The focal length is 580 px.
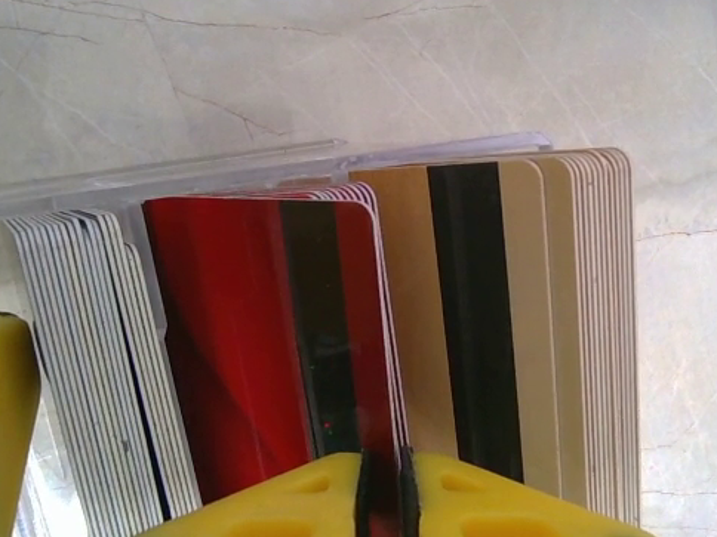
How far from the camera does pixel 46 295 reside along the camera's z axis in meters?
0.088

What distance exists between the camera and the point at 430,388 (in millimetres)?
94

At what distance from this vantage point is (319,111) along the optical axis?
0.146 m

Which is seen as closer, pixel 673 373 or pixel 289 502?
pixel 289 502

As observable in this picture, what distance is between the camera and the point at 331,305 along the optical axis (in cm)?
8.5

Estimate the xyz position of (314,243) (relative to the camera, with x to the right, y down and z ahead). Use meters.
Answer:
(-0.006, -0.004, 0.084)

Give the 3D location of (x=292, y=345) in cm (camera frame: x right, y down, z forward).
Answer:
(-1.0, 1.2, 9.0)

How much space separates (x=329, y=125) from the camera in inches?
5.80

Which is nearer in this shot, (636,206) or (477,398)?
(477,398)

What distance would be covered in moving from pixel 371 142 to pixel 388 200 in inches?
2.44

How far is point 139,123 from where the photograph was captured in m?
0.138

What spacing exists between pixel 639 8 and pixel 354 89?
8.4 centimetres

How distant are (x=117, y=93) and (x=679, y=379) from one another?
7.28 inches

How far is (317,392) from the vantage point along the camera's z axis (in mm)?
91

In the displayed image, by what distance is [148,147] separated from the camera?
5.51 inches

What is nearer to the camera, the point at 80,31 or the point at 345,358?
the point at 345,358

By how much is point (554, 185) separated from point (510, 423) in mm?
37

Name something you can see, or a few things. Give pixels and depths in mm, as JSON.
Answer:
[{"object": "upright red card", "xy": [243, 336], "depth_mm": 94}]
